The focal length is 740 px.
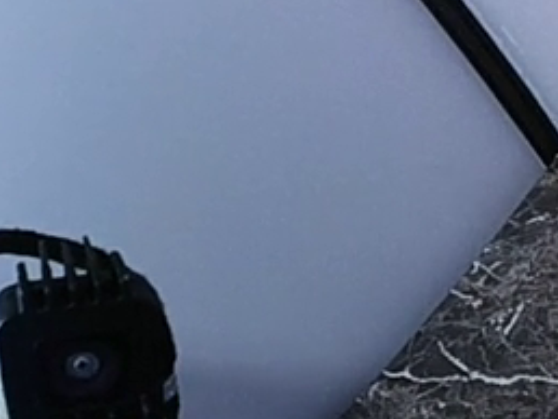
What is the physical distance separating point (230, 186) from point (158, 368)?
62.3 centimetres

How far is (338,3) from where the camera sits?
82.6cm

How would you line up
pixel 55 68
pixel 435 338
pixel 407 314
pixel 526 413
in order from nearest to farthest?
pixel 526 413 → pixel 55 68 → pixel 435 338 → pixel 407 314

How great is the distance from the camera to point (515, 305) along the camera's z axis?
701mm

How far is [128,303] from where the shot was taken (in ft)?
0.492

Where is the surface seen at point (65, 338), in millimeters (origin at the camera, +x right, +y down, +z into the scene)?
(-44, 27, 149)

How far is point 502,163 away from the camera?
0.905 meters

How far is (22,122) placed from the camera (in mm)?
696

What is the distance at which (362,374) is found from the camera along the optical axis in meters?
0.828

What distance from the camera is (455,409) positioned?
2.100 feet

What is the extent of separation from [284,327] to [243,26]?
326mm

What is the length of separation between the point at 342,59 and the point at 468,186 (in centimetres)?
21.9

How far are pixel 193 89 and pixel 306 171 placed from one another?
151 mm

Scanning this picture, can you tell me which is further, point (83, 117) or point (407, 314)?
point (407, 314)

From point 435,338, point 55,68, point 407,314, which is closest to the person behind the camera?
point 55,68

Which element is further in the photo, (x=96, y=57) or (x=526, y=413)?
(x=96, y=57)

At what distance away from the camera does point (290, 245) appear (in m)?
0.797

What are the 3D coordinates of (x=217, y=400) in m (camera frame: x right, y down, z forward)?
(-0.063, 0.202, 0.765)

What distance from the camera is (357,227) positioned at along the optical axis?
827 mm

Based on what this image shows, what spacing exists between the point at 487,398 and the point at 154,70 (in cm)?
45.5

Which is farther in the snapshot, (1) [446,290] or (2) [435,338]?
(1) [446,290]

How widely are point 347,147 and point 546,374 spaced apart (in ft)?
1.140

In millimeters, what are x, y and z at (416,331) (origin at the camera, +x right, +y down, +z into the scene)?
(157, 138, 829)
